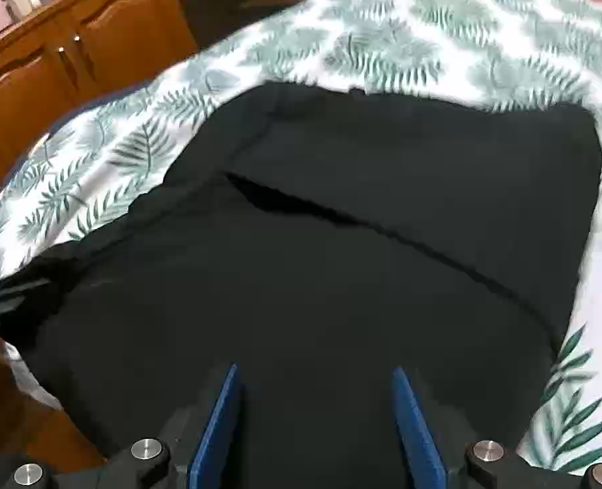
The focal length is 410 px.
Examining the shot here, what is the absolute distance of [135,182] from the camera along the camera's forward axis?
402 mm

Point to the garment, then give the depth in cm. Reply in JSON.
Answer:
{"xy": [340, 238], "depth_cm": 16.6}

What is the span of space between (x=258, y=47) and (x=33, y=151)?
1.331 ft

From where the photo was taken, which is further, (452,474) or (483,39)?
(483,39)

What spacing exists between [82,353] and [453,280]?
15.6 centimetres

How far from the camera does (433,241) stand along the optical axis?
15.3 cm

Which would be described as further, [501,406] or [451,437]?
[501,406]

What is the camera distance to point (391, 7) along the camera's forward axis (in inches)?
24.10

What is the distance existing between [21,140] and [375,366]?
1.10 m

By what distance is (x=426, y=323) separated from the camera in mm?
133

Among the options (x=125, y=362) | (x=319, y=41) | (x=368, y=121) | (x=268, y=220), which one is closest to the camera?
(x=125, y=362)

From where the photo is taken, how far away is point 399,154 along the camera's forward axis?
190mm

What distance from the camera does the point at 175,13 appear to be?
1094mm

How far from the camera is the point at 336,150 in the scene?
19.7 centimetres

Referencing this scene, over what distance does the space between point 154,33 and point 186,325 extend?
3.932 feet

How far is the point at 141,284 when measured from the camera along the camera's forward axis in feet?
0.58

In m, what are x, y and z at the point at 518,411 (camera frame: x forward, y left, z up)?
(0.123, -0.077, -0.059)

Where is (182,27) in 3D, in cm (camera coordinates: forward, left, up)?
(113.8, 37.8, 69.3)
